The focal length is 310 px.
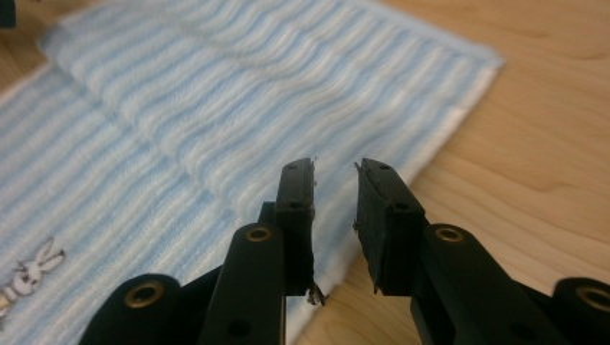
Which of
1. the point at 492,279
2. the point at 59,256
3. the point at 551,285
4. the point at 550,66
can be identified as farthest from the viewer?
the point at 550,66

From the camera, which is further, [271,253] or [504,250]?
[504,250]

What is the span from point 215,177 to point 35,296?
4.26 inches

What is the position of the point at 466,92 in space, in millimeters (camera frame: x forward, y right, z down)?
(189, 99, -48)

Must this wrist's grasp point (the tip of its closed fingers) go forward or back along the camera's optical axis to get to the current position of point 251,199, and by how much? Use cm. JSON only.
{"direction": "forward", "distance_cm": 5.8}

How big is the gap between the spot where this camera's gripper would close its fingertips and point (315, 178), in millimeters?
60

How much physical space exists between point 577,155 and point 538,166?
0.071ft

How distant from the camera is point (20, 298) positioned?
16.0 cm

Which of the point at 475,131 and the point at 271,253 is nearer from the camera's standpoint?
the point at 271,253

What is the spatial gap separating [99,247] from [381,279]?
0.519 feet

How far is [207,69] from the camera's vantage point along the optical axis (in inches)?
8.45

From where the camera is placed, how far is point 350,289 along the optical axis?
0.15 metres

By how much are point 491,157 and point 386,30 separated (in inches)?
4.39

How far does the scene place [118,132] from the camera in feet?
0.66

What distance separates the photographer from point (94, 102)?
0.703ft

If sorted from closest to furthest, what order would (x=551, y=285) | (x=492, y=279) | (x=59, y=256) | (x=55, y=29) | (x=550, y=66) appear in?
(x=492, y=279), (x=551, y=285), (x=59, y=256), (x=550, y=66), (x=55, y=29)

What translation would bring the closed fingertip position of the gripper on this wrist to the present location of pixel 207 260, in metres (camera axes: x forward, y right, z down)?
(0.047, -0.058, 0.039)

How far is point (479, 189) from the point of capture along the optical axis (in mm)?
163

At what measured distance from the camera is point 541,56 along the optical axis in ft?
0.64

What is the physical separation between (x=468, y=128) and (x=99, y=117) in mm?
233

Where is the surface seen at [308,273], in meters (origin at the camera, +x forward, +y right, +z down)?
(0.079, 0.001, 0.026)

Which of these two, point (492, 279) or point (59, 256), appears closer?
point (492, 279)

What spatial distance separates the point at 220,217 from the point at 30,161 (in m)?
0.14

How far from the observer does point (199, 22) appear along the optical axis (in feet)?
0.78

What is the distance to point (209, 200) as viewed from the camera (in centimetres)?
17.4

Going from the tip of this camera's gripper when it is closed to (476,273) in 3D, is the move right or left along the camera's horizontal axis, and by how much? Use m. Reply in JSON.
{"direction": "right", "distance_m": 0.024}

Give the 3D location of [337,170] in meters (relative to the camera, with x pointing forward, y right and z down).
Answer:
(0.173, 0.018, -0.001)
